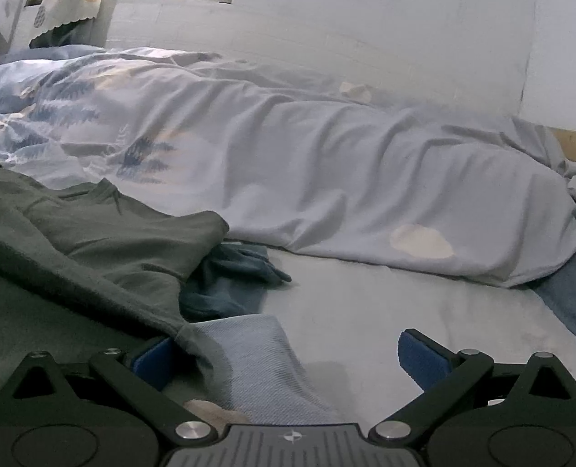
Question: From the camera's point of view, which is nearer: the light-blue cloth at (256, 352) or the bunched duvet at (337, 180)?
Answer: the light-blue cloth

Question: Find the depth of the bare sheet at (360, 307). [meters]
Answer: approximately 0.301 meters

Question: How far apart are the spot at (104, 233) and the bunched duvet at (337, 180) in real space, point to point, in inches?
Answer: approximately 15.8 inches

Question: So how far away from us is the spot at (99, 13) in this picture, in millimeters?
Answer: approximately 910 millimeters

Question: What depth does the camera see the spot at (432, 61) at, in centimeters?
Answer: approximately 101.0 centimeters

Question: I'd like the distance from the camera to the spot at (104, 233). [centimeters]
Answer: approximately 22.0 centimeters

